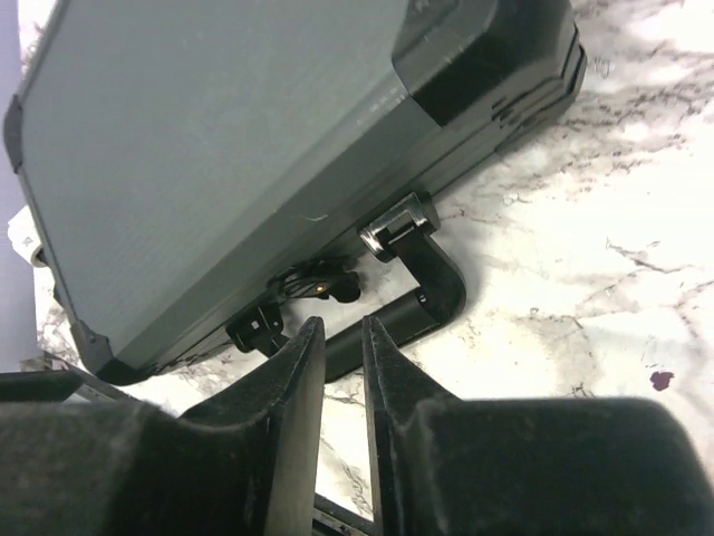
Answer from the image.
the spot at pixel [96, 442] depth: 32mm
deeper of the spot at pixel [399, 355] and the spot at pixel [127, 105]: The spot at pixel [127, 105]
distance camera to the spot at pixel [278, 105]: 168mm
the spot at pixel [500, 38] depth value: 126mm
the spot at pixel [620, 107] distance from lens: 190mm
